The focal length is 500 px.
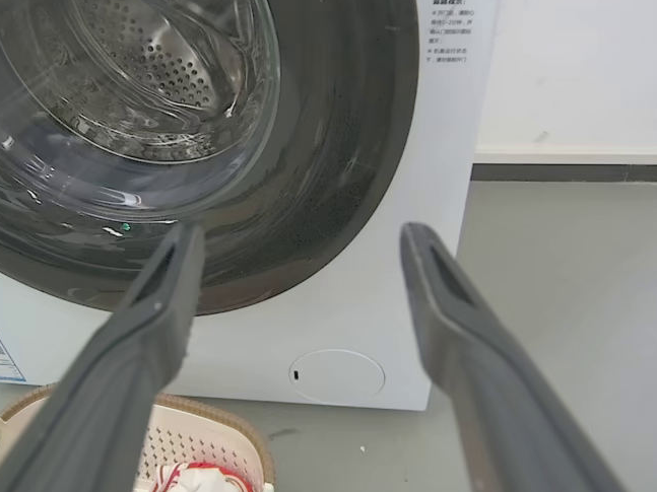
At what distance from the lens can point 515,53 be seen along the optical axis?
0.940 meters

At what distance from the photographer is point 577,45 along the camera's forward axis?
0.922 m

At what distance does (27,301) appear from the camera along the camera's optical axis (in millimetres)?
578

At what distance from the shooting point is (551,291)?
2.827 ft

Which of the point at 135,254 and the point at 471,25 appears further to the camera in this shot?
the point at 135,254

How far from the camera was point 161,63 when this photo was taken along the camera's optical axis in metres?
0.439

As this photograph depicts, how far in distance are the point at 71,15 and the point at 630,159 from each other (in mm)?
1053

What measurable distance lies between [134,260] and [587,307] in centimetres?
69.5

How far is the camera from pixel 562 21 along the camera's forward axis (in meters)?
0.898

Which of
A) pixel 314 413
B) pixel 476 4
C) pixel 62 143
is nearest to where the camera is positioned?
pixel 476 4

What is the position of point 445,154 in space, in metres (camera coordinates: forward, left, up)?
(0.424, -0.096, 0.077)

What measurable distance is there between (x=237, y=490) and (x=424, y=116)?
402 mm

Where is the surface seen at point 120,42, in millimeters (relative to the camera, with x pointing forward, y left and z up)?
(429, 188, 184)

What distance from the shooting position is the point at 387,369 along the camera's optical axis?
0.624m

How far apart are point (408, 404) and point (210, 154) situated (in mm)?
407

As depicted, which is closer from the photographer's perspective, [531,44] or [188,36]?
[188,36]

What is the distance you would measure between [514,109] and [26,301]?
91.3 centimetres

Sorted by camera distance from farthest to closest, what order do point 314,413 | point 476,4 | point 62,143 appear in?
1. point 314,413
2. point 62,143
3. point 476,4

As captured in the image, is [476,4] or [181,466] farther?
[181,466]

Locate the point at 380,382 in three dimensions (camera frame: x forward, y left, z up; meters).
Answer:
(0.640, -0.061, -0.168)

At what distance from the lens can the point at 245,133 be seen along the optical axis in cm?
43.7

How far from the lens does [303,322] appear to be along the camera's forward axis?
57.6 cm

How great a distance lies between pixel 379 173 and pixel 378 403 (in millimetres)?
382
